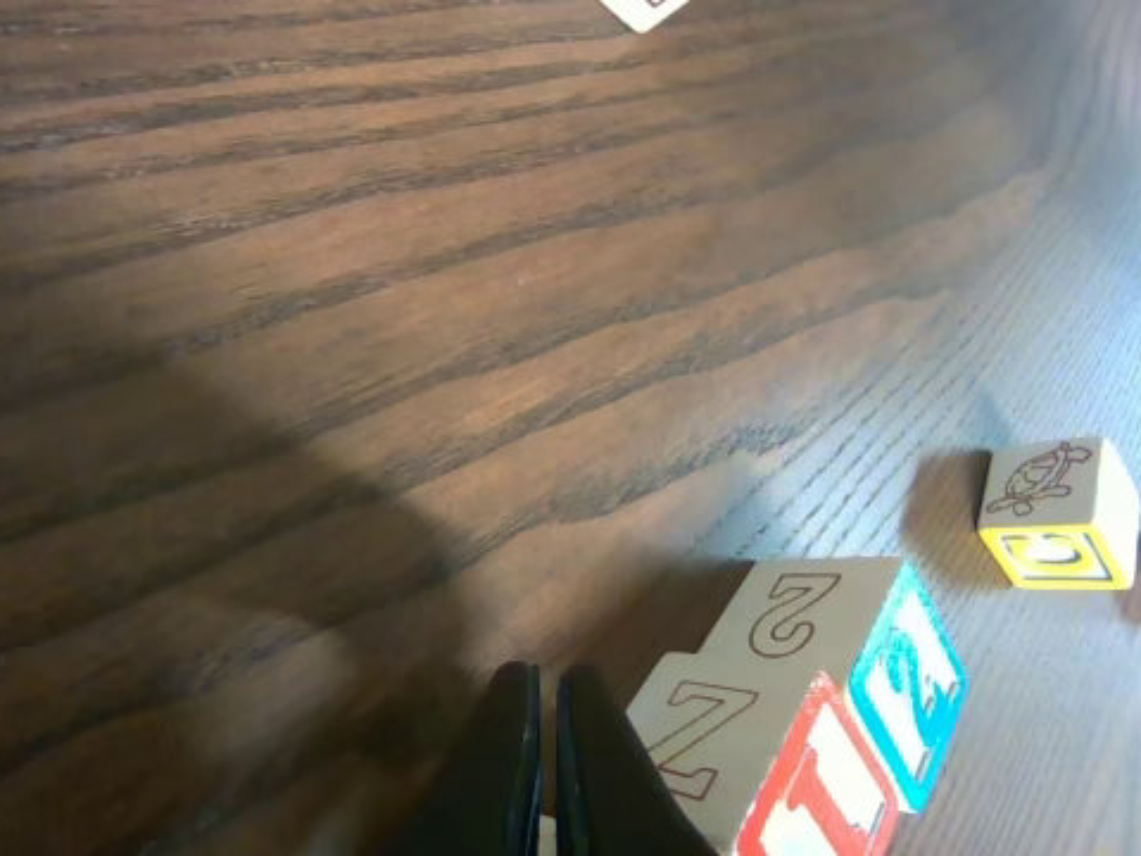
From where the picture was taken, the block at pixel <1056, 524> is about 20cm away.
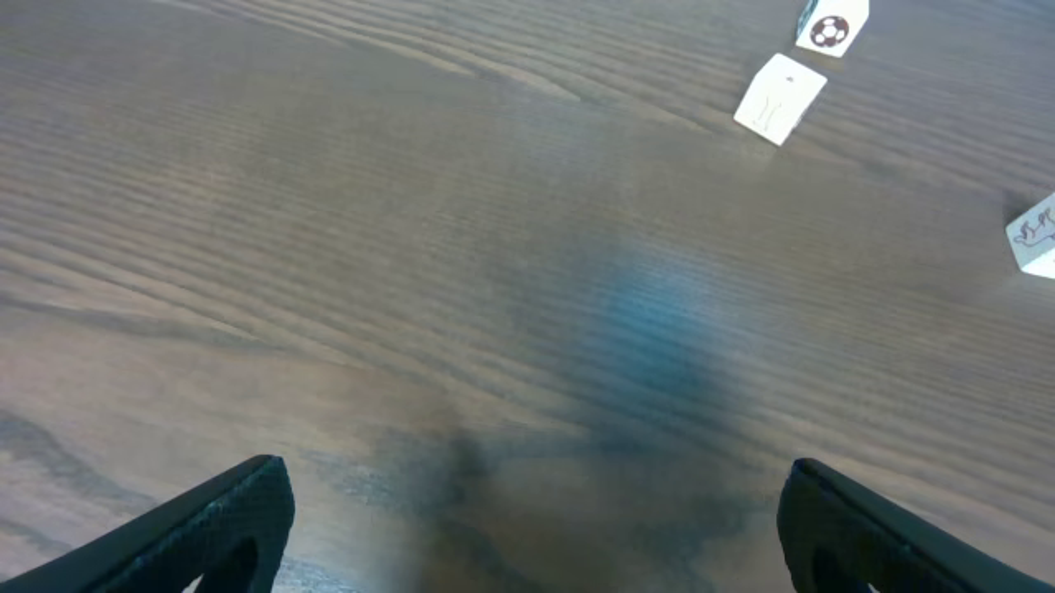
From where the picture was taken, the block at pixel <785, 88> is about 27cm away.
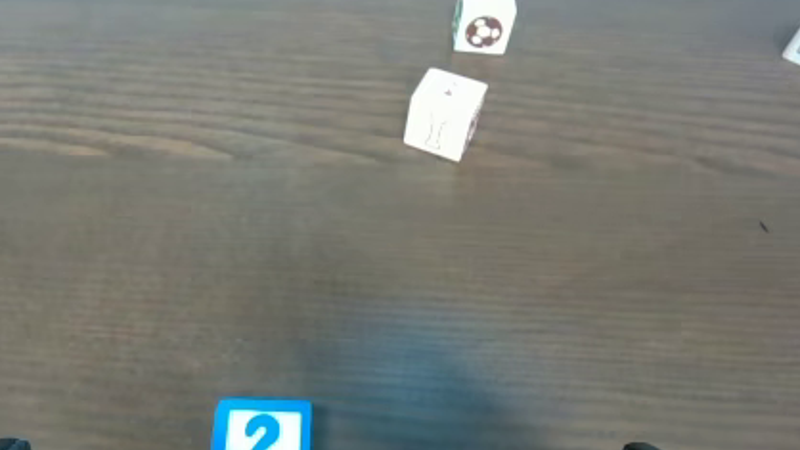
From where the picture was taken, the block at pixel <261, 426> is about 19cm away.
